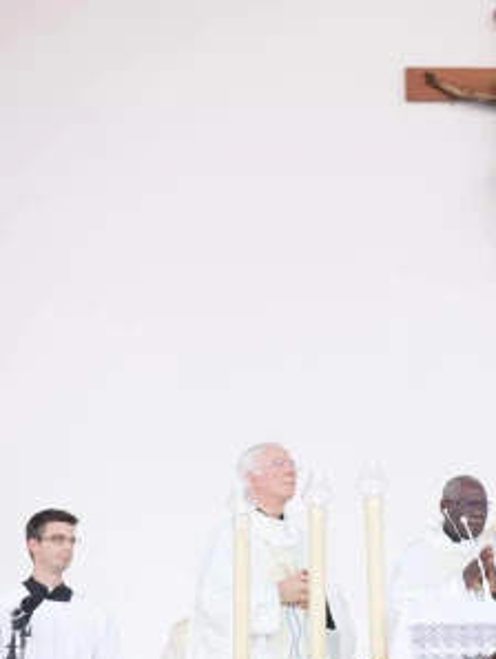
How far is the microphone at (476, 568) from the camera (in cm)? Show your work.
Edges: (459, 513), (490, 595)
Actual size parallel to the image plane: about 32.2 cm
Size in the image = sqrt((490 - 459)^2 + (595 - 513)^2) = 88 px
Focal length: about 5050 px
Depth = focal length * actual size / size in the image = 5050 * 32.2 / 88 = 1847.8 cm
